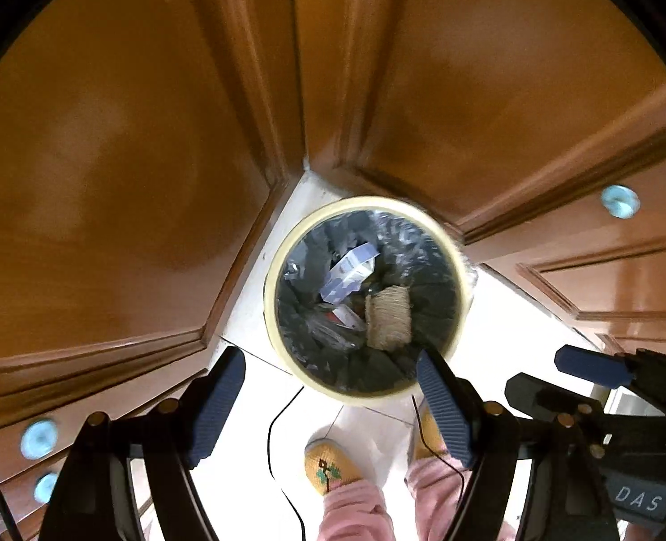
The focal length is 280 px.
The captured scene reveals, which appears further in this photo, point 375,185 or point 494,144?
point 375,185

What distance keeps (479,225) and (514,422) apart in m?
0.36

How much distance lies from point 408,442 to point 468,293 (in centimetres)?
42.1

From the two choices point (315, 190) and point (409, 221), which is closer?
point (409, 221)

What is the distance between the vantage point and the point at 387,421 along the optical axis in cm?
53.2

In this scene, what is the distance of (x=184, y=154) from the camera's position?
0.17 meters

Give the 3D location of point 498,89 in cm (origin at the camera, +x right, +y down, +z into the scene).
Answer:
(13.5, -14.9, 15.8)

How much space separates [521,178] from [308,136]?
30.5cm

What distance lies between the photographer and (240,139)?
0.23m

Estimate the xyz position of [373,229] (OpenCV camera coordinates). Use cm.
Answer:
(5.5, -5.5, 36.8)

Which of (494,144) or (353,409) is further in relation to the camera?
(353,409)

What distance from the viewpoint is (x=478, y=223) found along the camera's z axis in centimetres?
37.0

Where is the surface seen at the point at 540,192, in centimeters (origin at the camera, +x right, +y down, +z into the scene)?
(22.9, -8.8, 23.2)

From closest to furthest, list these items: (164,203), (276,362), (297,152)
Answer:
(164,203)
(297,152)
(276,362)

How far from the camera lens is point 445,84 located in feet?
0.62

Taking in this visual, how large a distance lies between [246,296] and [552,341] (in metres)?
0.81

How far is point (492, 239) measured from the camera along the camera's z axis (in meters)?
0.37

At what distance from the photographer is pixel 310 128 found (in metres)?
0.36

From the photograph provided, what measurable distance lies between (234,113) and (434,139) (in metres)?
0.21

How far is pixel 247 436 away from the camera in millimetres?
508

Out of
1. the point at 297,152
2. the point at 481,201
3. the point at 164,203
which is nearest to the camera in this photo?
the point at 164,203

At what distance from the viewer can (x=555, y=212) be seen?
0.23 m

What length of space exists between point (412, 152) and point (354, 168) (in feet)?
0.43
